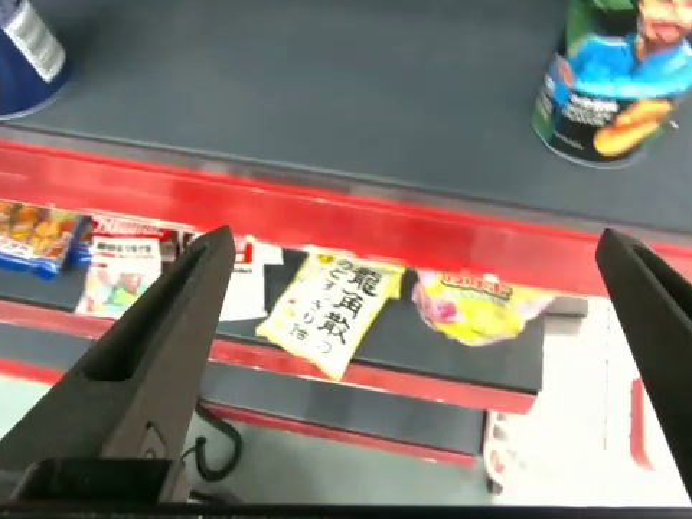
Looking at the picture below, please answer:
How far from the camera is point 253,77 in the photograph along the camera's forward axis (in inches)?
11.17

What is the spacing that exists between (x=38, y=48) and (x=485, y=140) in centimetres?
23.8

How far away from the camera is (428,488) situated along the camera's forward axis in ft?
3.32

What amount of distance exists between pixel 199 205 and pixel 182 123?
4.7 centimetres

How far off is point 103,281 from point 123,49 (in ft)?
1.51

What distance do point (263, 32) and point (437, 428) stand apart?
0.85 m

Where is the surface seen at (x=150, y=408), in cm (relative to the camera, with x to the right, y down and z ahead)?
(-3.2, 2.4, 7.9)

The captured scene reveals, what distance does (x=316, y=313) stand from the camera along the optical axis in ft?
2.08

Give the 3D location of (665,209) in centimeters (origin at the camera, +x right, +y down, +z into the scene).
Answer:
(15.9, -2.5, 22.6)

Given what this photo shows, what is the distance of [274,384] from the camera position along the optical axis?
1.02 meters

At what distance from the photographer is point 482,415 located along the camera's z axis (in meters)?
0.96

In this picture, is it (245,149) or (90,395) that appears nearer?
(90,395)

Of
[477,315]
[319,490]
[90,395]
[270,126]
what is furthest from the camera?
[319,490]

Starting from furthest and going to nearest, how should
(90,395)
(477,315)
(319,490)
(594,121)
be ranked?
(319,490) > (477,315) > (594,121) > (90,395)

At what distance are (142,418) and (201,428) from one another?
1101 mm

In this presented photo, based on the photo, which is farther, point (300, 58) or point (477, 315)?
point (477, 315)

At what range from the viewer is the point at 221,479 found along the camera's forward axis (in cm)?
104.4

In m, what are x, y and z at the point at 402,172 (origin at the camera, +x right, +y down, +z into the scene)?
(0.030, -0.045, 0.243)

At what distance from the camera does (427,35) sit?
0.29 meters

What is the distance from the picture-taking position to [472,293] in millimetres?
542

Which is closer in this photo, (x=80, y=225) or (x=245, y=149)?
(x=245, y=149)

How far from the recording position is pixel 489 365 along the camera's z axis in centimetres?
61.4

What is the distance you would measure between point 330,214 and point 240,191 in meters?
0.05
